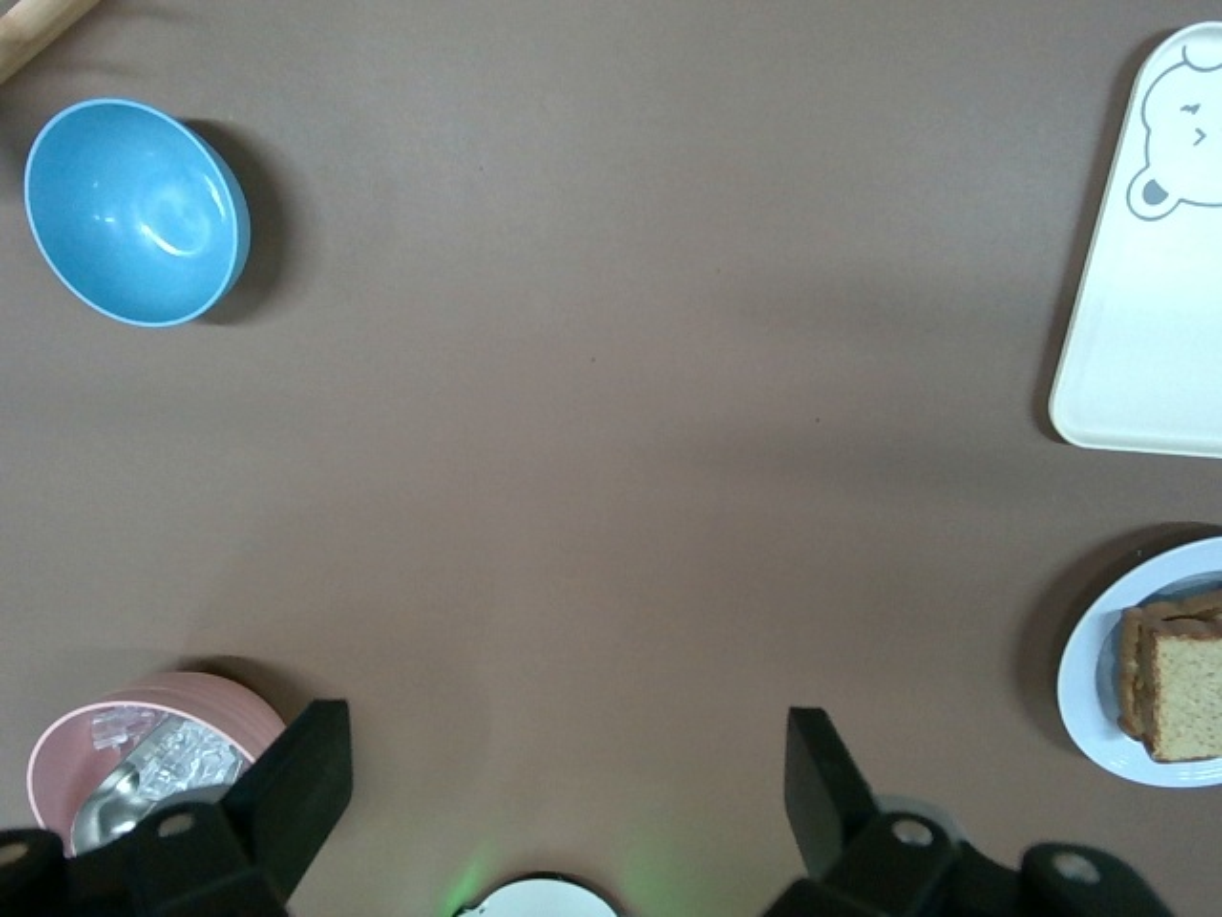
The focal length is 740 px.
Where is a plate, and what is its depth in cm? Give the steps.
Pixel: (1138, 373)
Opposite edges: (1136, 83), (1136, 449)
Size in the image = 449 - 83 = 366 px
True size: about 24.2 cm
Distance = focal length * true size / size in the image = 740 * 24.2 / 366 = 48.9 cm
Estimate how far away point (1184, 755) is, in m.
0.537
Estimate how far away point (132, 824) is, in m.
0.594
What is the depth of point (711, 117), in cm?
47.6
